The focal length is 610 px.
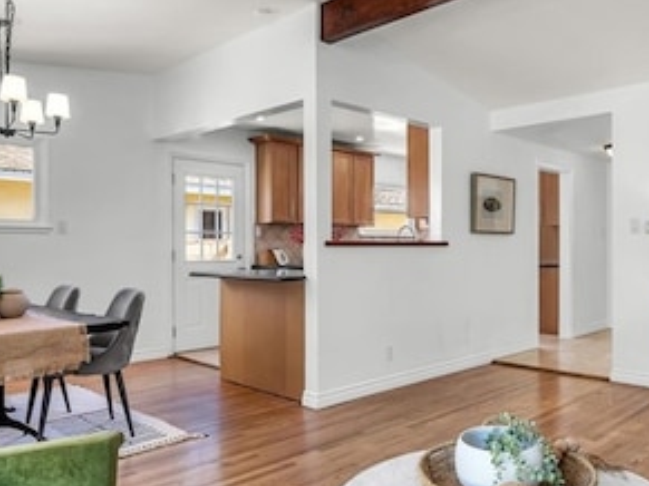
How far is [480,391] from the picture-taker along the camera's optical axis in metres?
4.35

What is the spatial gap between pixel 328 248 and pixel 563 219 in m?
3.66

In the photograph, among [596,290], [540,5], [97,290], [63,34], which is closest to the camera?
[540,5]

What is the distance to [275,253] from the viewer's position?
19.6 ft

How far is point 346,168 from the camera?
7.06 m

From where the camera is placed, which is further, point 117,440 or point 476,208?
point 476,208

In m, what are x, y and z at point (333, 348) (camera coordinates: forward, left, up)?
(4.20, -0.09, -0.72)

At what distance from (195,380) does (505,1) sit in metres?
3.64

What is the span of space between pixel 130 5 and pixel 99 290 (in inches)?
104

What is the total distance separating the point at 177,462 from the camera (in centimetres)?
318

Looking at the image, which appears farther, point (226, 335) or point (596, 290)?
point (596, 290)

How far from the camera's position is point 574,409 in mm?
3770

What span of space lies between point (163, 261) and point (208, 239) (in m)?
0.55

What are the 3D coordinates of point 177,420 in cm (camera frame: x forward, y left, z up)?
(395, 87, -109)

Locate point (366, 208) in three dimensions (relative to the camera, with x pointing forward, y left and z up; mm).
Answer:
(7320, -545, 408)

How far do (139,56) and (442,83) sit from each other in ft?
8.23

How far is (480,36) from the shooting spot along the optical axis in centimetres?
423

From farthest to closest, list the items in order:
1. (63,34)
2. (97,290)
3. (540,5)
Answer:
(97,290) → (63,34) → (540,5)

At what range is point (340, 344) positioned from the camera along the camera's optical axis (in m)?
4.24

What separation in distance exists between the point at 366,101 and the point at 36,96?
9.37ft

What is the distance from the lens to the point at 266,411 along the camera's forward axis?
13.3 feet

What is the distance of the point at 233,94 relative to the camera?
4.98 meters

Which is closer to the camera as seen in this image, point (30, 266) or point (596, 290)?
point (30, 266)
